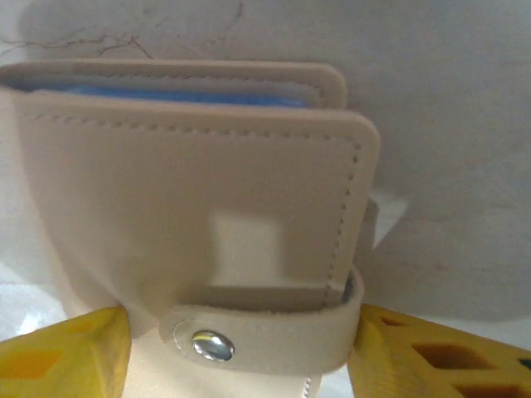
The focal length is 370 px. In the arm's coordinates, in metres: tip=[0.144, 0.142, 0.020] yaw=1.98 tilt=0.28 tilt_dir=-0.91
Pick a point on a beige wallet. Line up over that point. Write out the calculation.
Beige wallet: pixel (188, 198)
Going straight down, the gripper lands at: (235, 326)
Error right in the image: about -0.006 m
Error up in the image: about 0.042 m
Image right, in the arm's axes = (cos(yaw), sin(yaw)) = (cos(1.98), sin(1.98)) = (-0.398, 0.917)
Image up, in the arm's axes = (-sin(yaw), cos(yaw)) = (-0.917, -0.398)
Move = error right * image right + error up * image up = -0.006 * (-0.398, 0.917) + 0.042 * (-0.917, -0.398) = (-0.036, -0.022) m
New position = tip + move = (0.144, 0.142) + (-0.036, -0.022) = (0.108, 0.120) m
Length of the move = sqrt((-0.036)^2 + (-0.022)^2) = 0.042 m
Lined up to begin with (within 0.02 m)? 0.042 >= 0.02, so no
